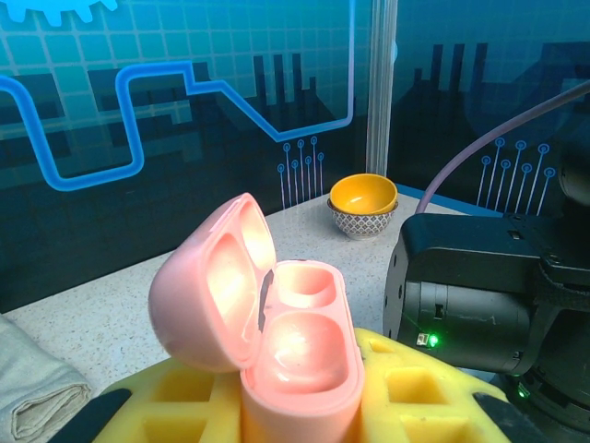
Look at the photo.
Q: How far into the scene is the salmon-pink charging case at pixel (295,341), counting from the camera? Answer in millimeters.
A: 70 mm.
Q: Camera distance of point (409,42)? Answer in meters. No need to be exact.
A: The camera is 0.74 m from point (409,42).
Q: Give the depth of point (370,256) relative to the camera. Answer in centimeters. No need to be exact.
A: Around 57 cm.
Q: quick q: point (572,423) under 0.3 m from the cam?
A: Yes.
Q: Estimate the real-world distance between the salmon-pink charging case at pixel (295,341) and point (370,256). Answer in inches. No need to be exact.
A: Around 20 in.
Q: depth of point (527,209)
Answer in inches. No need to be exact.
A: About 26 in from the camera.
